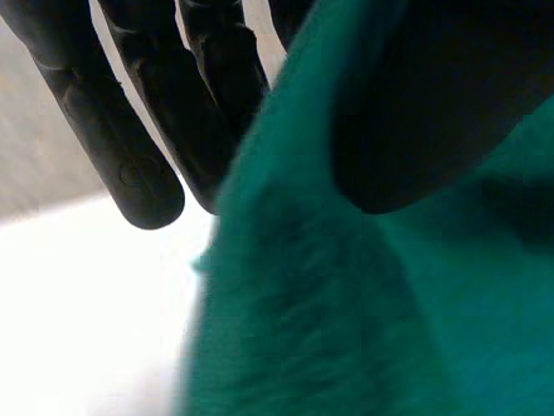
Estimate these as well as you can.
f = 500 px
Query: Who's farther from the camera here, pixel (35, 198) or pixel (1, 264)?
Result: Pixel (35, 198).
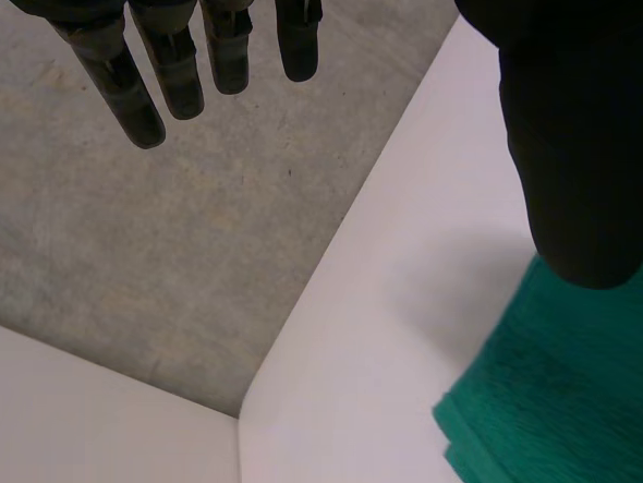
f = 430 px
Query: Who's farther from the camera here, pixel (408, 462) or pixel (70, 56)?
Result: Pixel (70, 56).
